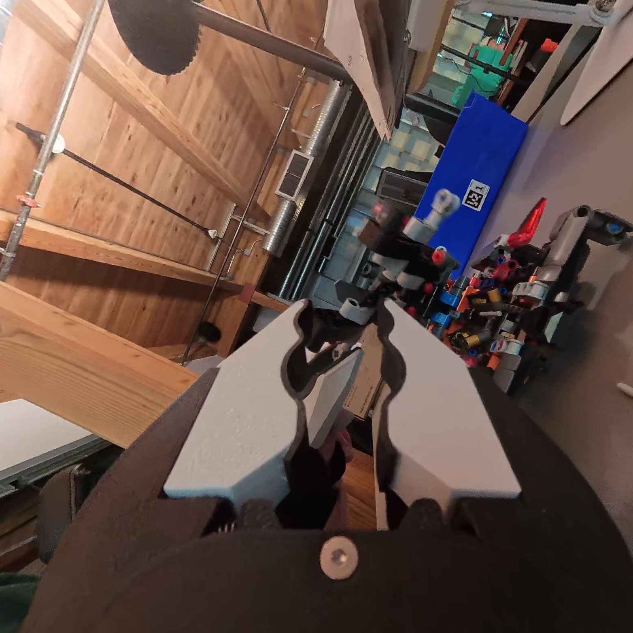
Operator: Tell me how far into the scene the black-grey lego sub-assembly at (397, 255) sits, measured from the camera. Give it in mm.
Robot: Close to 149 millimetres.
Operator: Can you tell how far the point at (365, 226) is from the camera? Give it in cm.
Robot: About 15.2 centimetres.
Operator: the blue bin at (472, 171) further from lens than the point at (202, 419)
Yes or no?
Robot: yes
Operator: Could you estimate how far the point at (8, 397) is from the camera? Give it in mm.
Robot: Maybe 2657 millimetres.
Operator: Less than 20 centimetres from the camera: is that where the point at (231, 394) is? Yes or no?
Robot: yes
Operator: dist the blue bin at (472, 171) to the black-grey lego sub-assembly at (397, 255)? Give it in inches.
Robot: Roughly 16.9 inches.
